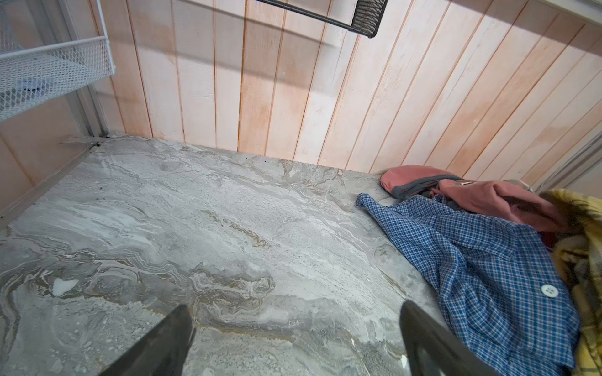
Suppose the planner flips the frame vertically. Which side, right or left, holds the cloth near (481, 257)?
(1) right
(2) left
Answer:
1
Would the cloth near (481, 257) survive a crop that discards the right half of the image?
(1) no
(2) yes
Answer:
1
